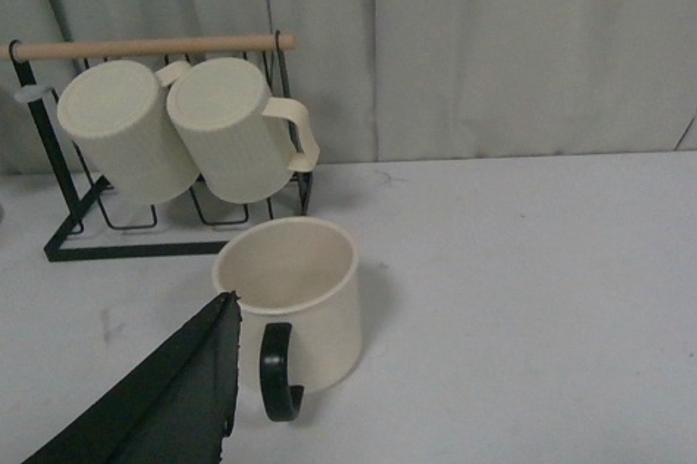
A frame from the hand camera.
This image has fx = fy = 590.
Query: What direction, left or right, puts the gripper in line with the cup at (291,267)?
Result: left
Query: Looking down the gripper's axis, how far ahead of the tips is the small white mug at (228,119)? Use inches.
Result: about 12.1 inches
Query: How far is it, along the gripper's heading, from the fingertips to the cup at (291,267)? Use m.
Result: about 0.265 metres
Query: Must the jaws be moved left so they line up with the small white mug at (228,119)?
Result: yep
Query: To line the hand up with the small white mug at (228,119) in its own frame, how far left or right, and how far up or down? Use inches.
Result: left by 5.5 inches, down by 4.5 inches
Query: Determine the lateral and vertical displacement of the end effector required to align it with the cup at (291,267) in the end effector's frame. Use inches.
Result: left by 3.8 inches, down by 8.6 inches
